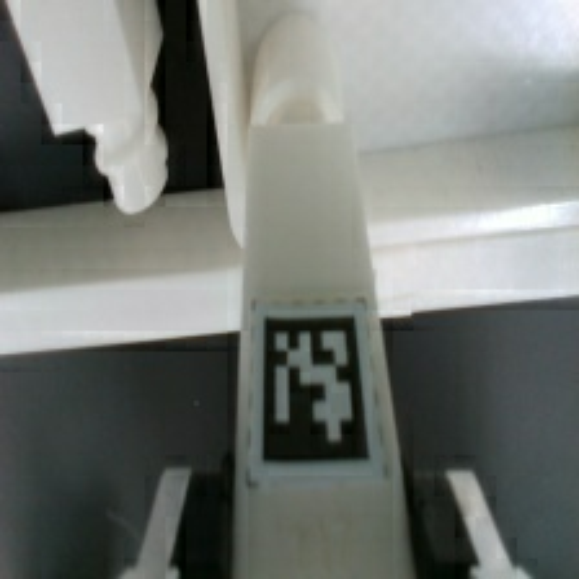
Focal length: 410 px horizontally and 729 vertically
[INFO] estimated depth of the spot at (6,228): 7.0 inches.
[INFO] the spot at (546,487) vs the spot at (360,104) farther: The spot at (546,487).
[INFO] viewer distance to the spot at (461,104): 6.3 inches.
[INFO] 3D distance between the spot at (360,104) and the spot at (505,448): 7.0 inches.
